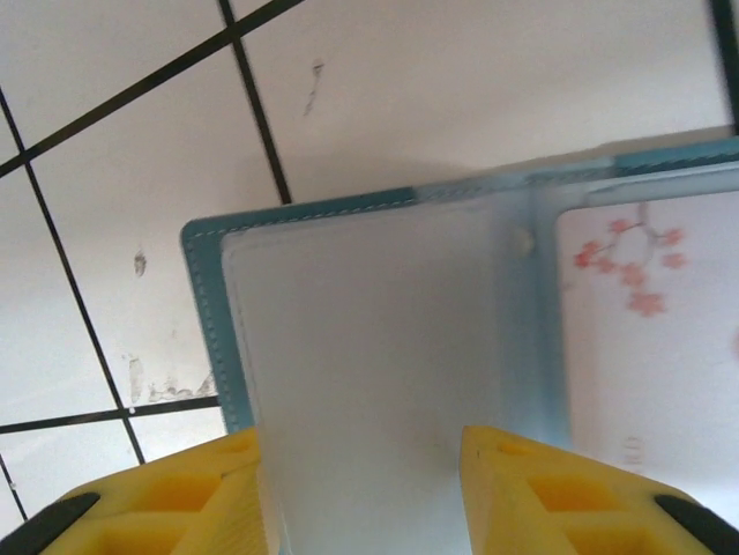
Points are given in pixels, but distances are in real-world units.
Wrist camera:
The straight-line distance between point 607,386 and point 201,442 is 0.13 m.
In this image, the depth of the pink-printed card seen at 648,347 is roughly 0.10 m.
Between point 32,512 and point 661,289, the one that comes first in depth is point 661,289.
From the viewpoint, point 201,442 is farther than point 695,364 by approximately 0.07 m.
